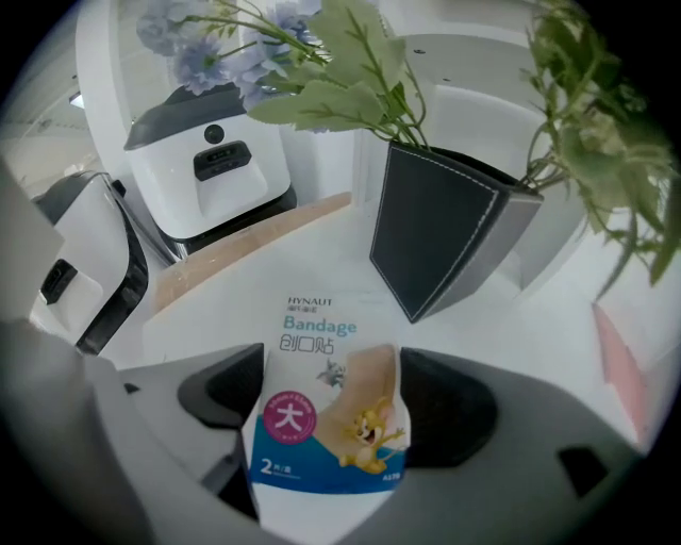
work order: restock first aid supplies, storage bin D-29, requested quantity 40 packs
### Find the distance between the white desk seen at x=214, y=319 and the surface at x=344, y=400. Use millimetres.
The real-world distance between the white desk seen at x=214, y=319 and the surface at x=344, y=400 is approximately 145 millimetres.

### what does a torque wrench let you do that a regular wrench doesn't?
It lets you tighten a bolt to a specific, measured torque.

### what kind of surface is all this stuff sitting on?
It's on a smooth white tabletop.

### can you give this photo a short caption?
A gripper holds a packet of bandages with a cartoon mouse on the front.

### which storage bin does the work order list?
bin D-29

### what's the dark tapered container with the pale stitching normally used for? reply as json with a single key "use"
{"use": "holding flowers or plants"}

